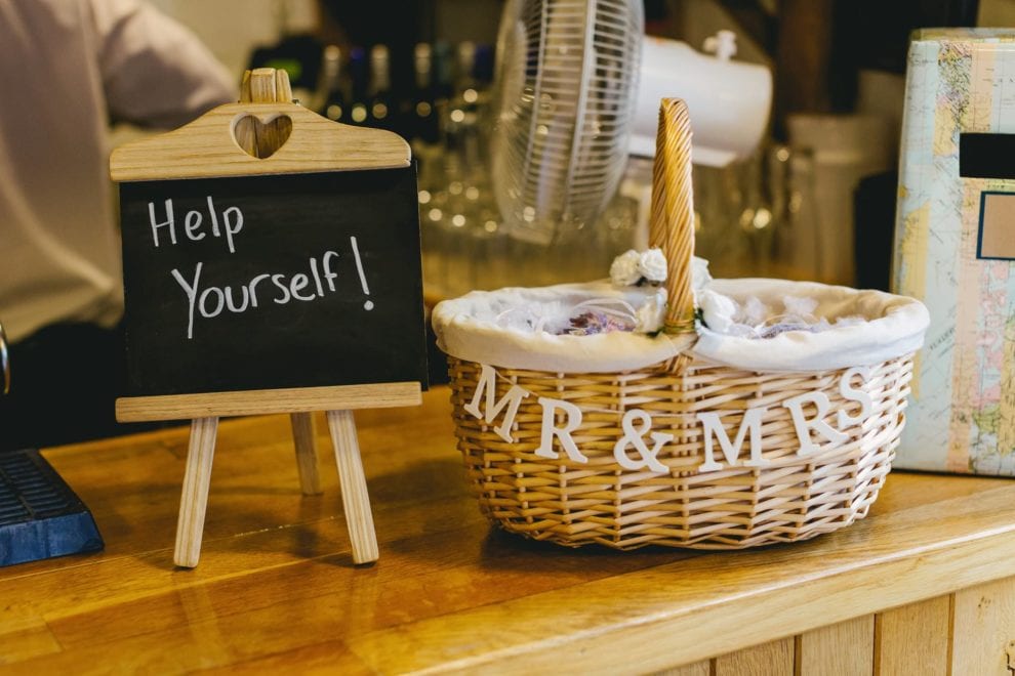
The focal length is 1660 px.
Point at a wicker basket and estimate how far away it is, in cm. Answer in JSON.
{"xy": [677, 416], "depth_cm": 108.3}
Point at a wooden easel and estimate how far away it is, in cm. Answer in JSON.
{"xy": [290, 155], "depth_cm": 111.3}
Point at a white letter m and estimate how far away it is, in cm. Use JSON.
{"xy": [496, 406], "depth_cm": 111.6}
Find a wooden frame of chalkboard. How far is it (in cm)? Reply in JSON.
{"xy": [270, 286], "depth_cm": 112.6}
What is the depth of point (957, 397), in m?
1.305
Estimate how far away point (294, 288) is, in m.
1.125
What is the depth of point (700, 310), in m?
1.071
